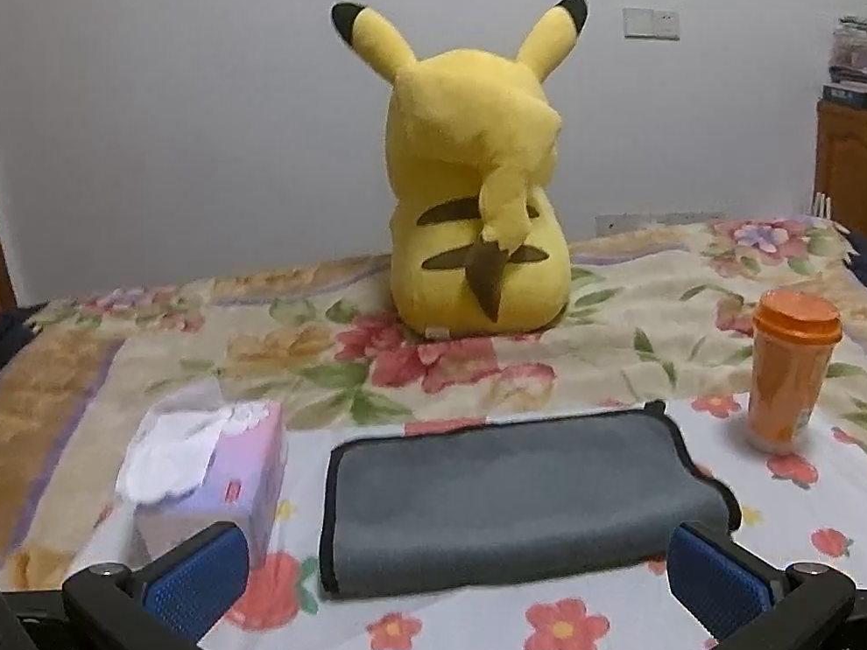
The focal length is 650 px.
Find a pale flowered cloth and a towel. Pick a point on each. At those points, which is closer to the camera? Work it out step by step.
Pale flowered cloth: at (482, 637), depth ≈ 38.6 cm
Towel: at (512, 498), depth ≈ 49.0 cm
Compare the depths: 38.6 < 49.0
Closer: pale flowered cloth
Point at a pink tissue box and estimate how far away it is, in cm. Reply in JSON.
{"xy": [212, 471], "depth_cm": 44.9}
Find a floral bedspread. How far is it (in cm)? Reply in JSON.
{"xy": [676, 289], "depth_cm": 92.7}
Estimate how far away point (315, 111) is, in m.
1.597
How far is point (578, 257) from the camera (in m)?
1.041
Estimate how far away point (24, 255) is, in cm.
163.7
